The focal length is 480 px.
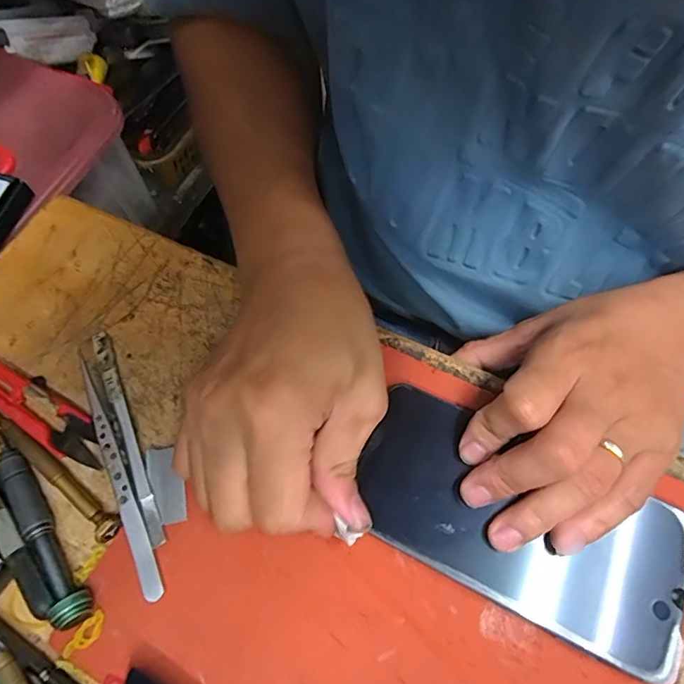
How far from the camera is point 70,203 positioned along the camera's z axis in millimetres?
331

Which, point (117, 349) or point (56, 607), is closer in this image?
point (56, 607)

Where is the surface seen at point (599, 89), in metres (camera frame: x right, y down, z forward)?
(0.121, -0.118, 0.221)

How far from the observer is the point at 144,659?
0.712 ft

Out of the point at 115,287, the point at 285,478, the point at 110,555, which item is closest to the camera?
the point at 285,478

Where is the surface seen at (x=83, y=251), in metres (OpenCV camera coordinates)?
(-0.169, -0.060, 0.313)

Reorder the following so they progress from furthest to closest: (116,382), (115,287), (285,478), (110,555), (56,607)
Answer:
(115,287) > (116,382) > (110,555) > (56,607) > (285,478)

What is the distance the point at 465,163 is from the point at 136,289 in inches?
8.45

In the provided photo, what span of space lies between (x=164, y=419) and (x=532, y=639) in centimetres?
21.3

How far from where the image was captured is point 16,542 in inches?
9.05

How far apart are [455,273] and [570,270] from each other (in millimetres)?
73

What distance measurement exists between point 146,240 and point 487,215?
0.223 metres

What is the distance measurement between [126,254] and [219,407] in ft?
0.572

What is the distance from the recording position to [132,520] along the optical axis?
0.237 metres

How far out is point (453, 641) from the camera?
0.717 feet

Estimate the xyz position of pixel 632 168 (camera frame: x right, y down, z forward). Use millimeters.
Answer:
(151, -90, 246)

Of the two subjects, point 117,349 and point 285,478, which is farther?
point 117,349

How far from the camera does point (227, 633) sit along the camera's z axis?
22.1 centimetres

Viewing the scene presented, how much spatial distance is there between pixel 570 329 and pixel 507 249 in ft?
0.303

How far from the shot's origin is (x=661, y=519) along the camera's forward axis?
0.738 feet

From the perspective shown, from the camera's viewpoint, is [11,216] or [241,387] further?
[11,216]

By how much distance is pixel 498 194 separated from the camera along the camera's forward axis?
292 mm

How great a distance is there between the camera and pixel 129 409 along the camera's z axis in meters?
0.269
